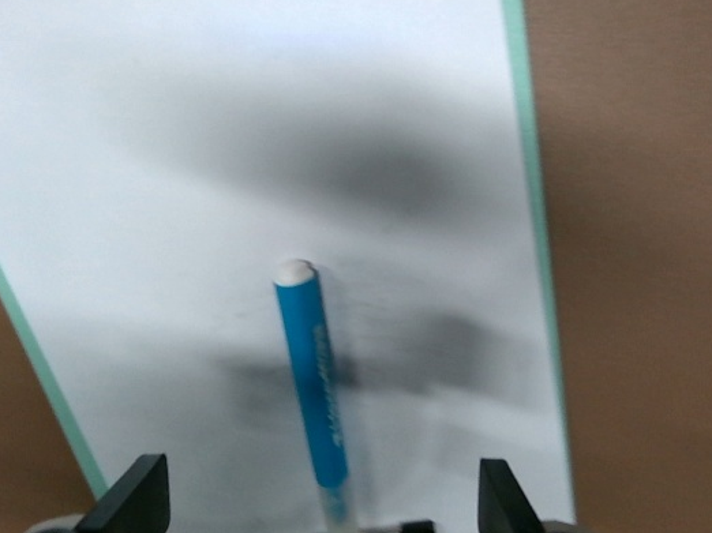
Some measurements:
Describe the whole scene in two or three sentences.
A blue marker with a white end lies on a white sheet-like surface edged with pale green strips, with brown surface visible on either side. Soft, dark shadows fall across the white area. Two black gripper fingertips show at the bottom of the slightly blurry view.
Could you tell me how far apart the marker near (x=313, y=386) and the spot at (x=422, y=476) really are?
approx 2.8 inches
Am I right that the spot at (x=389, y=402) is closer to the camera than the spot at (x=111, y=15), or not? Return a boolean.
false
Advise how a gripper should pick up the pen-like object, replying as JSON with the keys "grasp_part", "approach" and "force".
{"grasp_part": "middle of the barrel", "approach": "from above, with the jaws closing across its narrow width", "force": "gentle but firm enough to stop it rolling or slipping"}
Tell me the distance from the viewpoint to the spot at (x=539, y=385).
Somewhere near 8.4 inches.
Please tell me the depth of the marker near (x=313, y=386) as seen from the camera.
It's roughly 8.2 inches from the lens.
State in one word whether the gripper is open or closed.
Open
